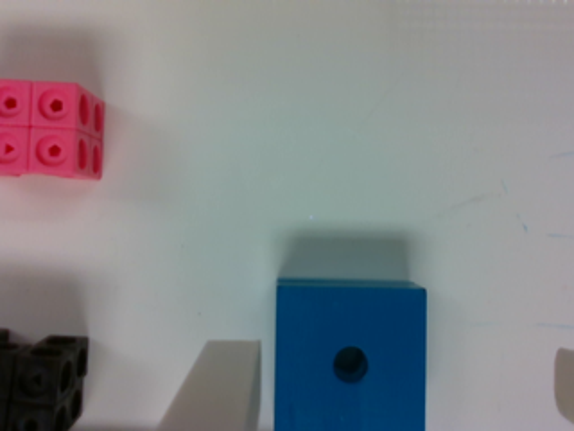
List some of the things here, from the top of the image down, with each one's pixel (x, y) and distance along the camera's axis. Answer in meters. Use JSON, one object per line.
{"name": "pink cube block", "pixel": [15, 96], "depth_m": 0.235}
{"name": "pink cube block", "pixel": [54, 105], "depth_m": 0.237}
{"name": "pink cube block", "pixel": [99, 108], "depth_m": 0.260}
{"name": "pink cube block", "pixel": [13, 140], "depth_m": 0.233}
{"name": "pink cube block", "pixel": [70, 153], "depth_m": 0.231}
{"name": "black cube block", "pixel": [4, 334], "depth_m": 0.257}
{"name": "black cube block", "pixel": [79, 347], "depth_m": 0.254}
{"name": "black cube block", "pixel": [9, 352], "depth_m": 0.230}
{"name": "blue block", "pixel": [350, 356], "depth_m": 0.243}
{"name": "black cube block", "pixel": [43, 376], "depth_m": 0.229}

